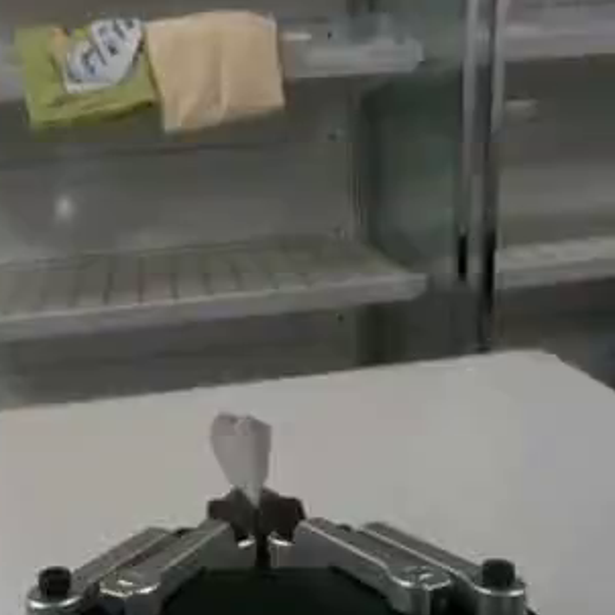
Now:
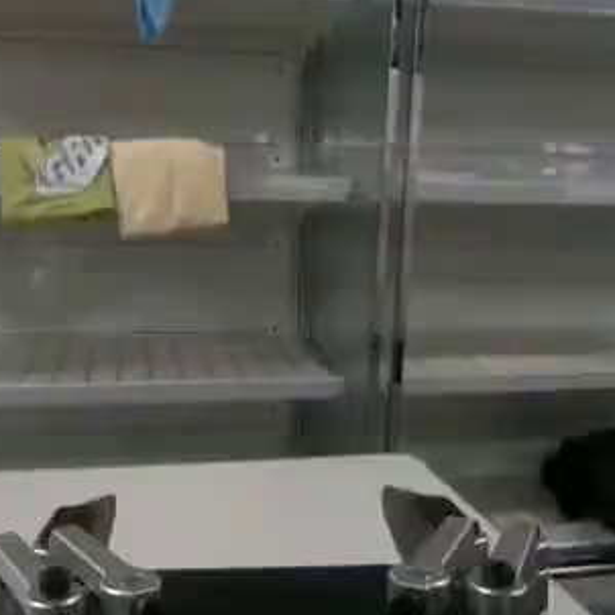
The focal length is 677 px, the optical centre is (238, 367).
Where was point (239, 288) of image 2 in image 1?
[295, 188]
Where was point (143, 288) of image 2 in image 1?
[190, 196]
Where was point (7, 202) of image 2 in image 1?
[35, 106]
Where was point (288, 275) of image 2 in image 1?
[348, 169]
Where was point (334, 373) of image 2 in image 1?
[414, 271]
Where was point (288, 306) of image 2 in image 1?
[350, 204]
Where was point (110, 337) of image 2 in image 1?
[160, 253]
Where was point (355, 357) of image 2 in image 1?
[437, 251]
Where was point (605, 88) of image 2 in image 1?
out of view
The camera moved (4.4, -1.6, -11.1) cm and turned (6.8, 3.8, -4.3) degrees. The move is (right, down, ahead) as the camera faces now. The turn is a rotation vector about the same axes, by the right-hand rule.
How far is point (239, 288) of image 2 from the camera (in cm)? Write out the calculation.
Match in image 1: (295, 188)
Lens distortion: small
Without the rotation = (295, 188) rotated by (-6.8, -3.8, 4.3) degrees = (259, 275)
Parallax in x = 259 - 239 = 20 px
Pixels from centre = 259 - 238 = 21 px
Depth = (focal length * move right - pixels from centre * move ahead) / parallax = (677 * 4.4 - 21 * (-11.1)) / 20 = (2978.8 - (-233.1)) / 20 = 3211.9 / 20 = 160.6 cm
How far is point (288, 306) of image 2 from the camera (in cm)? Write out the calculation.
Match in image 1: (350, 204)
Lens distortion: small
Without the rotation = (350, 204) rotated by (-6.8, -3.8, 4.3) degrees = (311, 295)
Parallax in x = 311 - 288 = 23 px
Pixels from centre = 311 - 238 = 73 px
Depth = (focal length * move right - pixels from centre * move ahead) / parallax = (677 * 4.4 - 73 * (-11.1)) / 23 = (2978.8 - (-810.3)) / 23 = 3789.1 / 23 = 164.7 cm
